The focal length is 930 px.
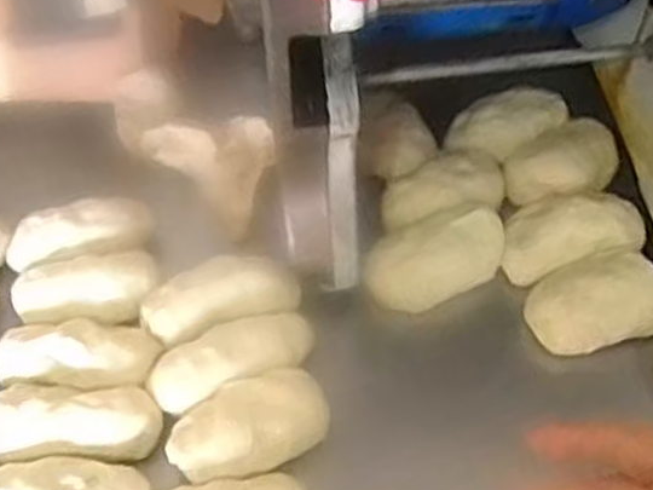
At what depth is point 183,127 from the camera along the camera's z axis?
0.654 m

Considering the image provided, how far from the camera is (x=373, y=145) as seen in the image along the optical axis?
25.44 inches

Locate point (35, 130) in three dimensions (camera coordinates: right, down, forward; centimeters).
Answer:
(-22.6, -8.9, 70.8)

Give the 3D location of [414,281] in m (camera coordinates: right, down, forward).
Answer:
(0.055, 0.023, 0.587)

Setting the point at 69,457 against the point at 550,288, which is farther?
the point at 550,288

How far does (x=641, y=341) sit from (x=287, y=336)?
0.723 ft

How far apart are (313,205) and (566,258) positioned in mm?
172

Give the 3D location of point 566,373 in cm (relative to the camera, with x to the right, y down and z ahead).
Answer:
(15.4, 8.2, 60.9)

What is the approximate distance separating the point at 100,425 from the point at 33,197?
234 mm

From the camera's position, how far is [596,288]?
0.573m

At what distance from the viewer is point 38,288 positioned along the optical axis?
593mm

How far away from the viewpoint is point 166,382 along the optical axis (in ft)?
1.821

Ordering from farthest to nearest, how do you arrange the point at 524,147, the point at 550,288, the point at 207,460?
the point at 524,147, the point at 550,288, the point at 207,460

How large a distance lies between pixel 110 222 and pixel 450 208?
23.0 cm

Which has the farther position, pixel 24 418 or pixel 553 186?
pixel 553 186

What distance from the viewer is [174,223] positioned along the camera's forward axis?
0.695 m

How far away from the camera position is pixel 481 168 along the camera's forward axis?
0.632 metres

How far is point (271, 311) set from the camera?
0.591 meters

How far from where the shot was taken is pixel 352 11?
41.1 cm

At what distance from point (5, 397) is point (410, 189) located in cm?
29.0

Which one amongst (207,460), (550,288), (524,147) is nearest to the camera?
(207,460)

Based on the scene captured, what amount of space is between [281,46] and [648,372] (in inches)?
12.65
